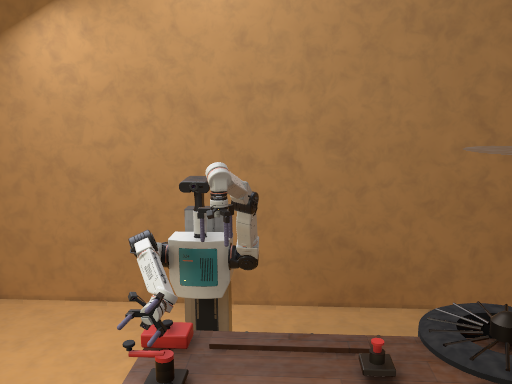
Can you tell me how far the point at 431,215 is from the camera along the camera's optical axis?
12.625 feet

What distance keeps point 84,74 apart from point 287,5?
5.592 ft

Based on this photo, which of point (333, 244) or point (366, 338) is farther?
point (333, 244)

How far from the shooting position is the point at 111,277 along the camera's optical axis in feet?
13.624

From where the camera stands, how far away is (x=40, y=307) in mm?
4081

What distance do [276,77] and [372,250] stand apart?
63.17 inches

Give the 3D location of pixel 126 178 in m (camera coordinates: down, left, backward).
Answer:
(-0.113, 1.079, -3.984)

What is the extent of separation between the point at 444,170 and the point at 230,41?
196.4 centimetres

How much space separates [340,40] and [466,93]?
1.047 m

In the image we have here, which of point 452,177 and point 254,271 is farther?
point 254,271

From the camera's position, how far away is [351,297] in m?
4.021

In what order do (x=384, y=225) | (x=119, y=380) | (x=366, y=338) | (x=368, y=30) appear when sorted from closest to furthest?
(x=366, y=338) < (x=119, y=380) < (x=368, y=30) < (x=384, y=225)

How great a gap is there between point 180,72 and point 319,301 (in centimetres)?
220.8

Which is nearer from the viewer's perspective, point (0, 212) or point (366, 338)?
point (366, 338)

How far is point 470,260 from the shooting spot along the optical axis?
3889 mm

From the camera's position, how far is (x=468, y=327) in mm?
1881

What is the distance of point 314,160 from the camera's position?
384.0 cm

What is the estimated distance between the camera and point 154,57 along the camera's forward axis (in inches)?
149.24

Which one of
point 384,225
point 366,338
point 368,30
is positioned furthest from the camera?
point 384,225

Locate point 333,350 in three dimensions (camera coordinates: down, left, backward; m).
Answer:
(0.585, -0.286, -1.764)

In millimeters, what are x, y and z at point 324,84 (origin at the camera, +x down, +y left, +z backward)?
(-839, -534, -3729)

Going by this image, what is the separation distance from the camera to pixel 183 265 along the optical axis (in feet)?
7.733

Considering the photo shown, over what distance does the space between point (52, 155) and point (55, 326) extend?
54.61 inches
